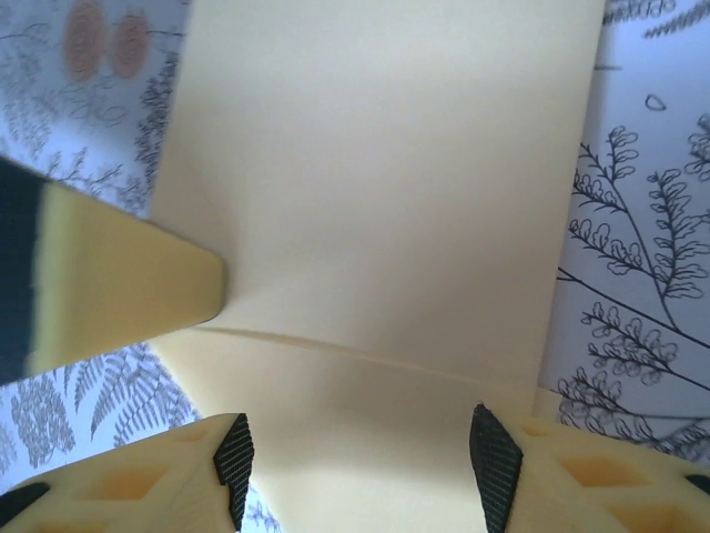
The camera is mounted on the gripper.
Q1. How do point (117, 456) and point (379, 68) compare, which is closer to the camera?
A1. point (117, 456)

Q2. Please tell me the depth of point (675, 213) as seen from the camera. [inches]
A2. 3.5 in

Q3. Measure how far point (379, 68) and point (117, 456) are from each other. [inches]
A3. 4.4 in

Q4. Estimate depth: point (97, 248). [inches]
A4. 3.4 in

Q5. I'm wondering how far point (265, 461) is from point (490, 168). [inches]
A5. 4.5 in

